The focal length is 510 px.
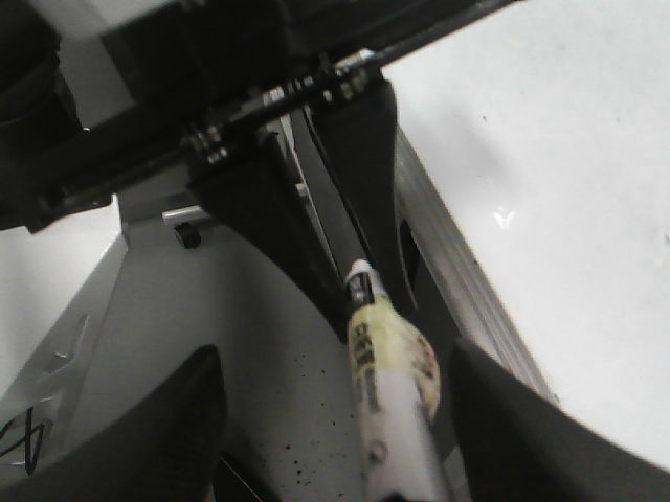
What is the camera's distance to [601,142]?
223 millimetres

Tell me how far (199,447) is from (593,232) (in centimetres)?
18.0

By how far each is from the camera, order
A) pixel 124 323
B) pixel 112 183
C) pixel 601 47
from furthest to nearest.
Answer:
pixel 124 323
pixel 601 47
pixel 112 183

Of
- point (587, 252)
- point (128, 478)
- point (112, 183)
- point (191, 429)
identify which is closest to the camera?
point (128, 478)

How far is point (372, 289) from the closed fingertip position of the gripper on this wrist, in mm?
51

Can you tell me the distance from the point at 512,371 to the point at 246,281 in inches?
43.17

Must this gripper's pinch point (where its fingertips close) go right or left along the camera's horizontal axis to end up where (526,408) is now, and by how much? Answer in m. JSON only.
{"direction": "right", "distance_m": 0.029}

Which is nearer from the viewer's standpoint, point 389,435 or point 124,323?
point 389,435

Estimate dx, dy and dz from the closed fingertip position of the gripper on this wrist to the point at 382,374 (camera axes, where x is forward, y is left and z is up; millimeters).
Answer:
(0, -9, 1)

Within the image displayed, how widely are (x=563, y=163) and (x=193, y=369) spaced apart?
19.3 cm

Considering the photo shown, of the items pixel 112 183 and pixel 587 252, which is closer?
pixel 112 183

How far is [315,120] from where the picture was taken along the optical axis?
0.462 ft

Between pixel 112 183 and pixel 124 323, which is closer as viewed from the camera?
pixel 112 183

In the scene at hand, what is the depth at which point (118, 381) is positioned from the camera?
1.120 m

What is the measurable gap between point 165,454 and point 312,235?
87 mm

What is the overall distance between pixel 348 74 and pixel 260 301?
3.698ft

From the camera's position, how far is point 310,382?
43.98 inches

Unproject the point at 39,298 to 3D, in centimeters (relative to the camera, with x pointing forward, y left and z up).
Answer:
(37.2, 21.6, -4.2)

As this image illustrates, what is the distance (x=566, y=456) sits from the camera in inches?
2.71

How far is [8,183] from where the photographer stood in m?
0.144

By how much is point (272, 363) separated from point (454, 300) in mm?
963

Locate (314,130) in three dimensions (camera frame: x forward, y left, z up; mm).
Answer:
(145, 7, 31)

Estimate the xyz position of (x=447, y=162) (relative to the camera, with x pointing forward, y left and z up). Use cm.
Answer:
(26.4, -5.6, 4.0)

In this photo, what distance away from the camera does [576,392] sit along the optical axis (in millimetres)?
197

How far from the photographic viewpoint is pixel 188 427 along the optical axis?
88 millimetres

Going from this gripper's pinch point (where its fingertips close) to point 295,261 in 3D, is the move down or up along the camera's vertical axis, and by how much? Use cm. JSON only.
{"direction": "up", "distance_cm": 2.5}

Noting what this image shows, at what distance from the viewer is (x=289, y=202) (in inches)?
5.87
